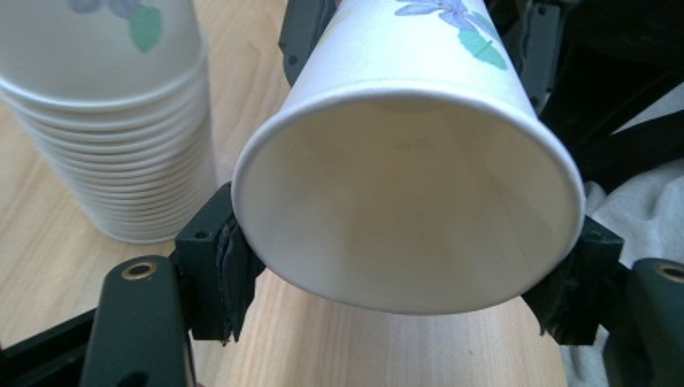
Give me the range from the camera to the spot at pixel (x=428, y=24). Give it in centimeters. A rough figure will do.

The distance between the lens and the spot at pixel (x=428, y=24) is 7 cm.

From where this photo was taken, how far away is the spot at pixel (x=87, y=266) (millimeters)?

The distance between the lens and the spot at pixel (x=87, y=266) is 180 mm.

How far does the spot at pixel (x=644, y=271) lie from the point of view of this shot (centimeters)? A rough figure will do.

Along the camera's viewing axis, the spot at pixel (x=644, y=271) is 7 cm out.

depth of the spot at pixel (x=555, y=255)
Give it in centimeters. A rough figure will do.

The depth of the spot at pixel (x=555, y=255) is 7 cm.

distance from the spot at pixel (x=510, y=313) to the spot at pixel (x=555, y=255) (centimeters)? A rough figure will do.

The Euclidean distance from the spot at pixel (x=510, y=313) to the spot at pixel (x=555, y=255) measures 18 cm.

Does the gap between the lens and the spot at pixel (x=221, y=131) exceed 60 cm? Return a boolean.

false

